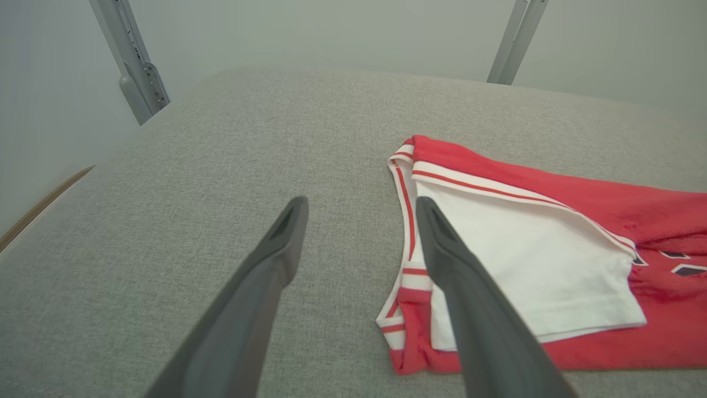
nearer of the spot at pixel column 611, row 222 and the spot at pixel column 132, row 169 = the spot at pixel column 611, row 222
distance camera to the spot at pixel column 533, row 42 = 0.664m
lens-to-spot at pixel column 139, row 85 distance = 0.705m
